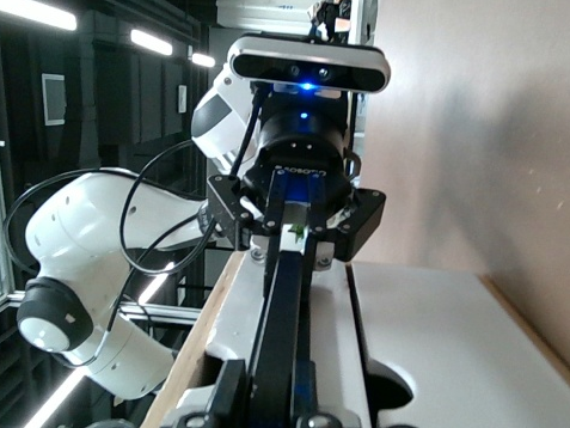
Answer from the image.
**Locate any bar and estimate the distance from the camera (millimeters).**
(274, 336), 165 mm

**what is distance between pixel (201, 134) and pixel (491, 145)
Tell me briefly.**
Roughly 261 mm.

